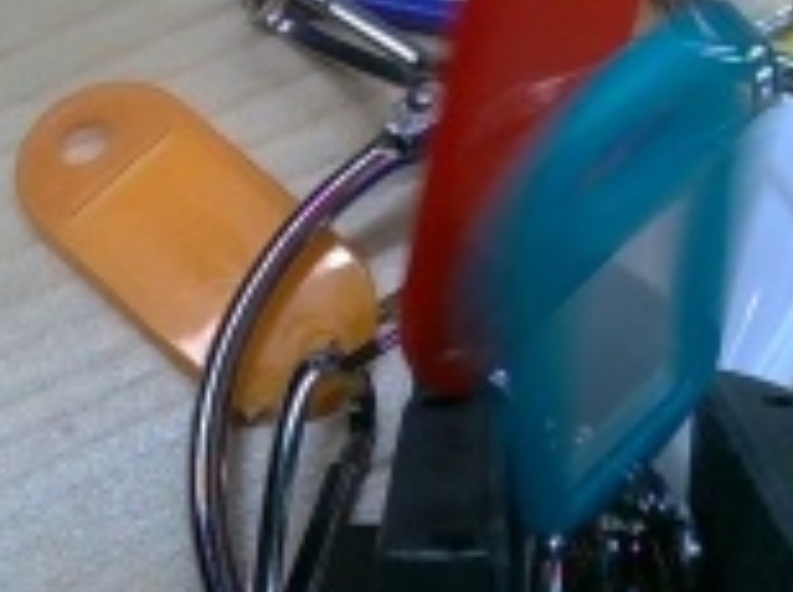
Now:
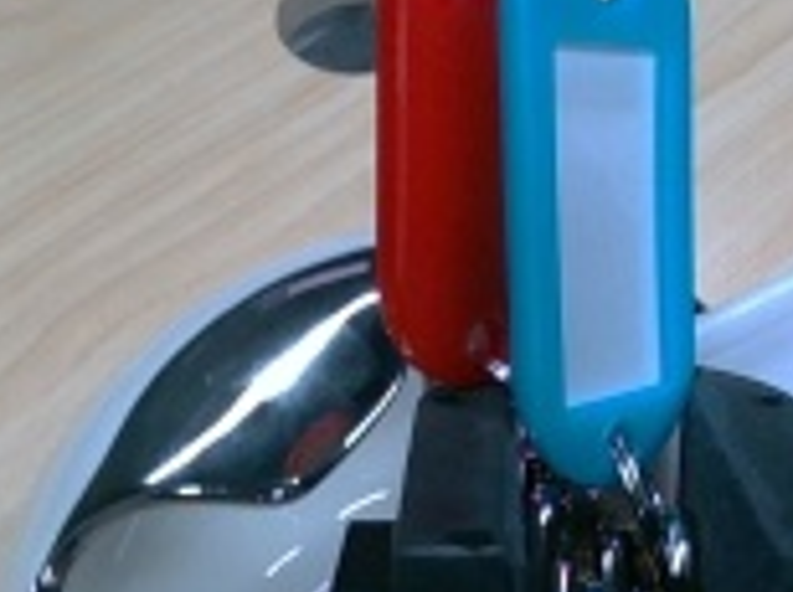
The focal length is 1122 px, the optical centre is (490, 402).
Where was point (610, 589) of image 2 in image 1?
moved
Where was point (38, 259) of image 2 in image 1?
out of view
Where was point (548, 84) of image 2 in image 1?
moved
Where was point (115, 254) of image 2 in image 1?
out of view
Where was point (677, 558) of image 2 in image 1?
moved
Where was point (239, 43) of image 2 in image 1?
out of view
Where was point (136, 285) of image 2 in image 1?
out of view
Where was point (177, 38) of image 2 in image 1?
out of view
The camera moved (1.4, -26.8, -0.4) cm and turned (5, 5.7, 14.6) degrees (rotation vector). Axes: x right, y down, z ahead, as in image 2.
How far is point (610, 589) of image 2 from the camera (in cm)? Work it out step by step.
Same point in image 1: it moved, so can't triangulate
Estimated depth ~ 9.4 cm
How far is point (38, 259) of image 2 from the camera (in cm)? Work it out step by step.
Same point in image 1: out of view, so can't triangulate
Estimated depth ~ 29.3 cm
